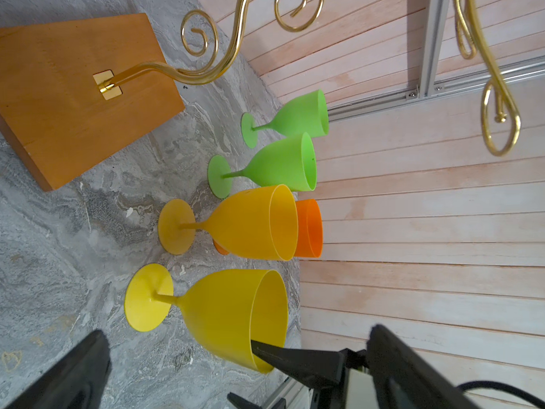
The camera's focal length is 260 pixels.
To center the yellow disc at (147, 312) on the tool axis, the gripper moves 109 millimetres left and 178 millimetres down.
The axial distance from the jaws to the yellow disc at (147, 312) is 158 millimetres.
